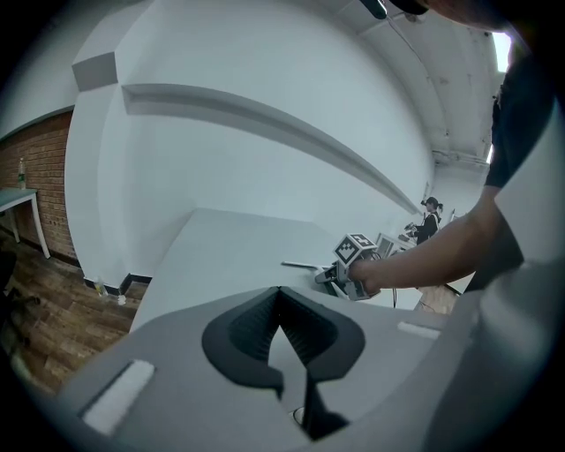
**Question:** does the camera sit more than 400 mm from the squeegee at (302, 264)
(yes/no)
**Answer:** Yes

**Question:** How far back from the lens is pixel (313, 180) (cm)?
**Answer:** ~112.2 cm

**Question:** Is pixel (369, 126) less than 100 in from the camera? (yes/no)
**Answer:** Yes

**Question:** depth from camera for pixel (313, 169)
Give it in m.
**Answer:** ~1.085 m

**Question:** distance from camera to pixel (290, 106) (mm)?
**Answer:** ~699 mm

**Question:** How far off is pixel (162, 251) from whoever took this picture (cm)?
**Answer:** ~79.9 cm

